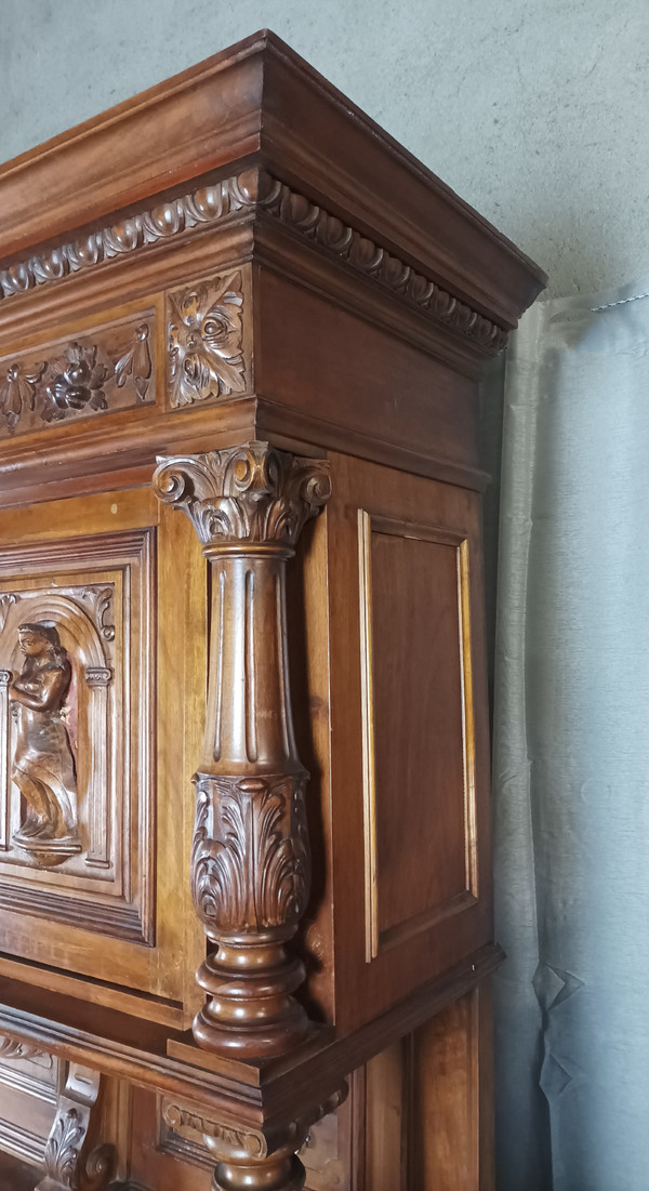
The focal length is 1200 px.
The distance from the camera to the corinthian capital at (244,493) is 103.4 centimeters.
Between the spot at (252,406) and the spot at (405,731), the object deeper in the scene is the spot at (405,731).
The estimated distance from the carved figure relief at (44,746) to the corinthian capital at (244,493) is 37.0 centimeters.
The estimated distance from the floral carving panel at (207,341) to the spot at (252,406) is 8.3 centimeters.
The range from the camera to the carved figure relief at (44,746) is 121.5 centimeters.
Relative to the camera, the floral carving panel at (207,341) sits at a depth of 106.2 centimeters.
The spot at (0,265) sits 118.4 centimeters from the camera.
